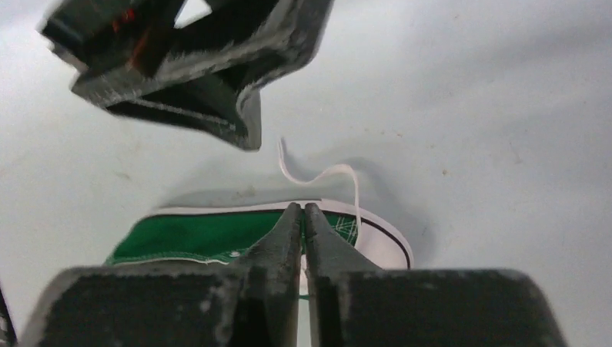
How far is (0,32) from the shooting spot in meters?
0.298

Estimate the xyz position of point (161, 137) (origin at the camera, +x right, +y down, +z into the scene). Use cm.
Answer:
(-13.7, -3.4, 31.0)

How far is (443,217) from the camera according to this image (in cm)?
32.3

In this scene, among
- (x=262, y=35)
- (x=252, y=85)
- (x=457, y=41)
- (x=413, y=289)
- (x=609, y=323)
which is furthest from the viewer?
(x=609, y=323)

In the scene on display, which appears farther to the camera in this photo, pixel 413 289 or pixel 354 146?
pixel 354 146

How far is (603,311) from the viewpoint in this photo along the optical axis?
1.103 ft

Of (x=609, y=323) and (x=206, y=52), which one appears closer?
(x=206, y=52)

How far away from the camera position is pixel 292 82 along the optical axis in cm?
30.6

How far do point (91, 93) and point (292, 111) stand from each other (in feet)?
0.699

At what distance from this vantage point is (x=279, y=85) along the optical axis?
30.6 cm

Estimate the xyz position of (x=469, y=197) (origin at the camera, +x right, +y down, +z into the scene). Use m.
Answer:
(0.158, 0.023, 0.321)

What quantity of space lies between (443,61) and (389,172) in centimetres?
11.4

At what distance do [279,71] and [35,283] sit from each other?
0.386 meters

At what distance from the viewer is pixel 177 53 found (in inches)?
3.50

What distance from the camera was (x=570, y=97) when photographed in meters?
0.311

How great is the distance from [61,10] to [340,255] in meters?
0.102

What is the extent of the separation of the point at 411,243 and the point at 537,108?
6.89 inches

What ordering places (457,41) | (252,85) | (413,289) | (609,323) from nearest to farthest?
(413,289)
(252,85)
(457,41)
(609,323)

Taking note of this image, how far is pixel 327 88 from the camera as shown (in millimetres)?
307

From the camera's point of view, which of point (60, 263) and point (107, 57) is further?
point (60, 263)

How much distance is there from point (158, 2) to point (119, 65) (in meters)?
0.020

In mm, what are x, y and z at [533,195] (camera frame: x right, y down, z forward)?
(222, 21, 321)

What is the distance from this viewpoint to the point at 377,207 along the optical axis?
0.321m
